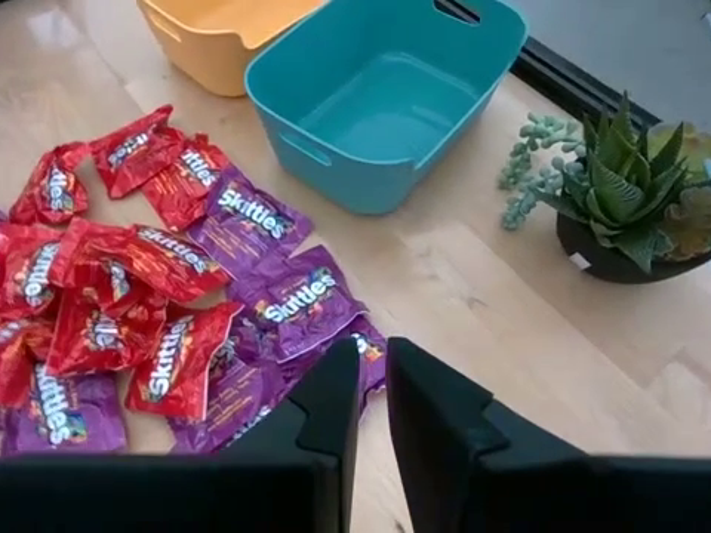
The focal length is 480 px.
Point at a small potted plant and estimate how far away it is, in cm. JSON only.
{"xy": [653, 215], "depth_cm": 27.2}
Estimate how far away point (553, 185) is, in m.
0.315
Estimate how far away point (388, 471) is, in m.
0.286
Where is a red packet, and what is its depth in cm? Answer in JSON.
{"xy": [54, 197], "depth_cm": 37.1}
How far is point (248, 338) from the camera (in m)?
0.310
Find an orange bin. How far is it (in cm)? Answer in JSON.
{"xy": [215, 52], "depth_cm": 39.2}
